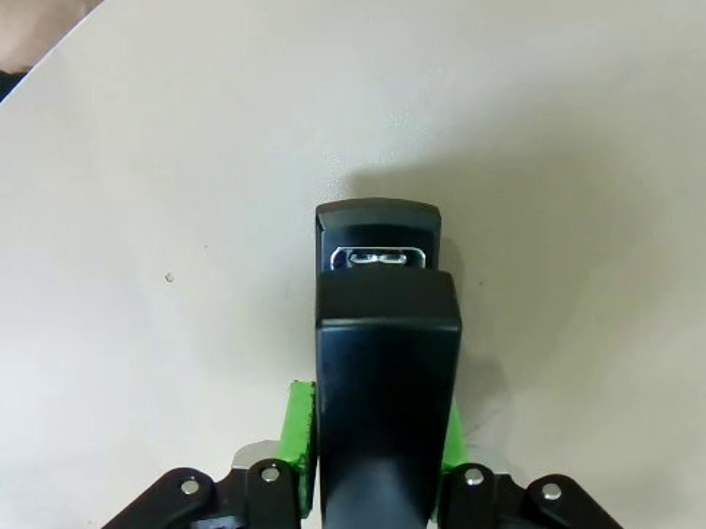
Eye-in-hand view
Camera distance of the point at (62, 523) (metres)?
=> 0.273 m.
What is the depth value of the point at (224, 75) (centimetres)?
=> 15.0 cm.
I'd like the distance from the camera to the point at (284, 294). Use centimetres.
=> 17.2 cm.
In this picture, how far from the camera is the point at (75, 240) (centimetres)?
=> 18.5 cm.
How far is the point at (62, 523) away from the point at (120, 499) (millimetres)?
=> 82 mm.
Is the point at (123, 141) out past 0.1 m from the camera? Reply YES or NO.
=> YES.
